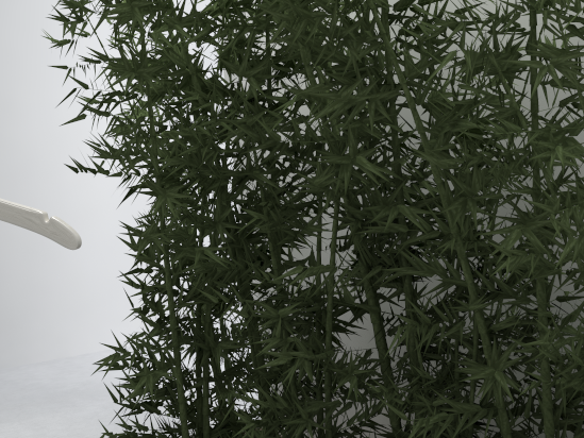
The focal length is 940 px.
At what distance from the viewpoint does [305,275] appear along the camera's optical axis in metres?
3.03

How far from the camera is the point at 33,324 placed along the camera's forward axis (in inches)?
328

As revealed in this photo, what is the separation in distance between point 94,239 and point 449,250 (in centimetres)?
600

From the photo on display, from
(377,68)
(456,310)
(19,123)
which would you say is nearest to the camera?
(456,310)

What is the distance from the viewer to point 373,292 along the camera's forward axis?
3257 millimetres

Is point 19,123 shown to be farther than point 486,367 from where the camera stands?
Yes

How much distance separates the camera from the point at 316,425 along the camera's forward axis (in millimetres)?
3249

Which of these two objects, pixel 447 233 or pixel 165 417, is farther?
pixel 165 417

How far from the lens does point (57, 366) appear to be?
26.4 ft

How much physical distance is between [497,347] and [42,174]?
6.22m

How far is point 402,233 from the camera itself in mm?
2939

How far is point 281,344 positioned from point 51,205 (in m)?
5.57

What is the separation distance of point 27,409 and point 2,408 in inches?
9.3

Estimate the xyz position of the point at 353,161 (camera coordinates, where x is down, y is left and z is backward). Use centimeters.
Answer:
(-18, -19, -294)

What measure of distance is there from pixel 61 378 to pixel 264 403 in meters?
4.62

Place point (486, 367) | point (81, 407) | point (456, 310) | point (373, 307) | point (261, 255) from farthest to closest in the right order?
1. point (81, 407)
2. point (261, 255)
3. point (373, 307)
4. point (456, 310)
5. point (486, 367)

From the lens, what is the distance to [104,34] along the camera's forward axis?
8.68 meters

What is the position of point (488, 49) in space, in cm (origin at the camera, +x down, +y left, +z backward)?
(-44, -51, -245)

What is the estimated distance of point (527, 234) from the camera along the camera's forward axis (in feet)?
7.88

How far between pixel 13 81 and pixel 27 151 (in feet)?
2.08

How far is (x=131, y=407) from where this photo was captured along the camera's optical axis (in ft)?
12.5

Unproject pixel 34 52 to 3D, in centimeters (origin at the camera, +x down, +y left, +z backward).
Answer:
(-150, 232, -837)

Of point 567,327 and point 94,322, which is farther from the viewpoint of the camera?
point 94,322
